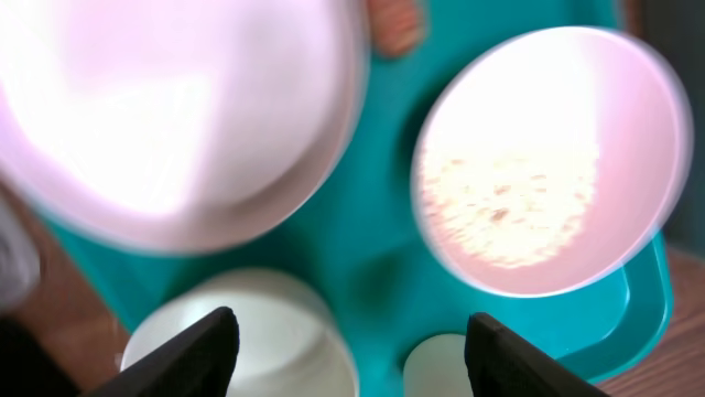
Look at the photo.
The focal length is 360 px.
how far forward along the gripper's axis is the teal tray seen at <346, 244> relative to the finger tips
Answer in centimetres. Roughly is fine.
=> 11cm along the approach axis.
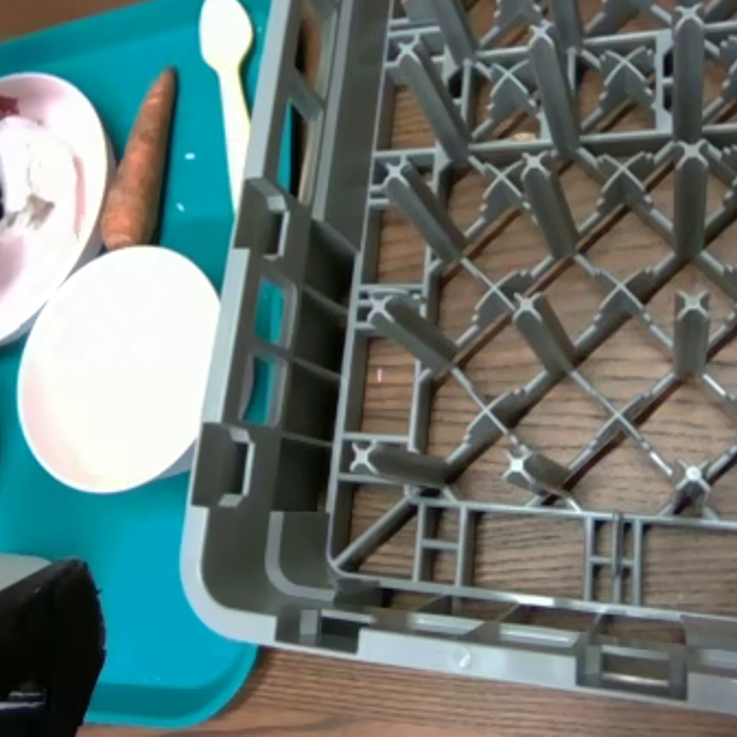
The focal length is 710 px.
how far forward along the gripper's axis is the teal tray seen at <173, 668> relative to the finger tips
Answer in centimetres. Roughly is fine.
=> 17cm along the approach axis.
